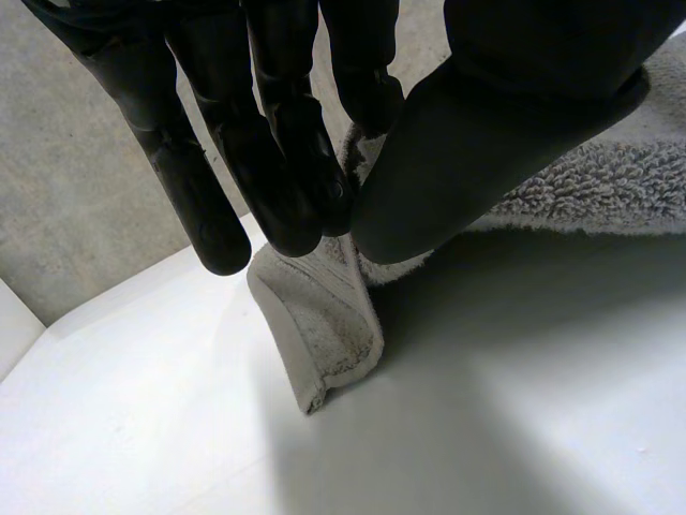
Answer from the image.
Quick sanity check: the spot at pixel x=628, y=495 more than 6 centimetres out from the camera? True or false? True
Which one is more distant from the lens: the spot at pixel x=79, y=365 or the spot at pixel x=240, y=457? The spot at pixel x=79, y=365 is further.
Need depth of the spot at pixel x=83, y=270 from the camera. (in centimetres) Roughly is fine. 64 centimetres from the camera.
